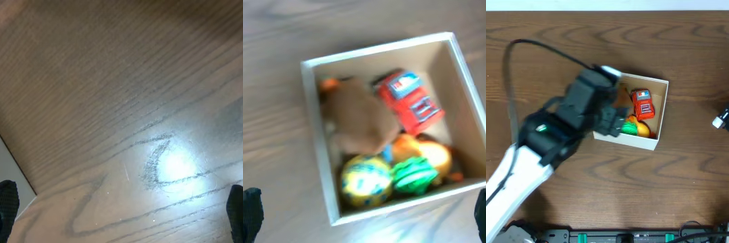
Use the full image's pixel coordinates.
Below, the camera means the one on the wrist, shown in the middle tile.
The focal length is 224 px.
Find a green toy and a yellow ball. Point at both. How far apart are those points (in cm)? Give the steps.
Green toy: pixel (411, 174), depth ≈ 25.4 cm
Yellow ball: pixel (365, 180), depth ≈ 25.1 cm
Difference across the image ≈ 5.2 cm
Depth difference = 25.4 - 25.1 = 0.3 cm
Total distance = sqrt(difference across the image^2 + depth difference^2) = sqrt(5.2^2 + 0.3^2) = 5.2 cm
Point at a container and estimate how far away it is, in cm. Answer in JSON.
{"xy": [474, 115], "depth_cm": 25.8}
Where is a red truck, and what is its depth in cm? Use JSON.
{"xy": [412, 101], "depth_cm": 29.3}
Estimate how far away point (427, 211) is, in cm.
31.9
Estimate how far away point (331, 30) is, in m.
0.395
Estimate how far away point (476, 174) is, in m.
0.283
